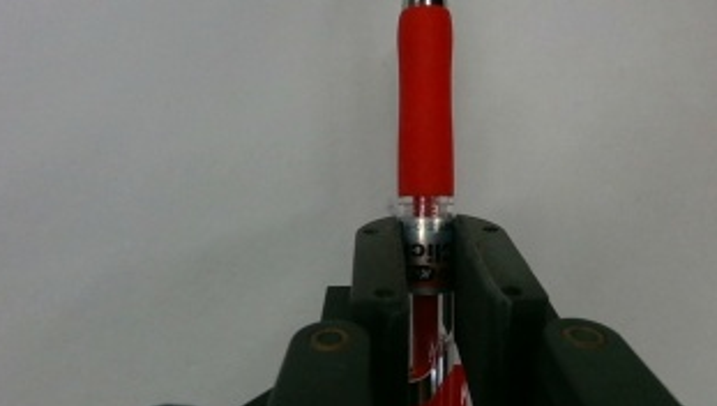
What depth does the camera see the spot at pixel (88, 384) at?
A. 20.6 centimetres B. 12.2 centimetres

B.

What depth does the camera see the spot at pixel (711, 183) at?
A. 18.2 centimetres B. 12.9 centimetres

B.

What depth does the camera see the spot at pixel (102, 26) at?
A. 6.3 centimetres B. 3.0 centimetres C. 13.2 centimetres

C.

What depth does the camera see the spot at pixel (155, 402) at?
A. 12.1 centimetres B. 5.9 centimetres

A.

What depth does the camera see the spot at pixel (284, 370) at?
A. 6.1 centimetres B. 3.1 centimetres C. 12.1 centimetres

A.

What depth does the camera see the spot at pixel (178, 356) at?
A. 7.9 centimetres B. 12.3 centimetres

B.

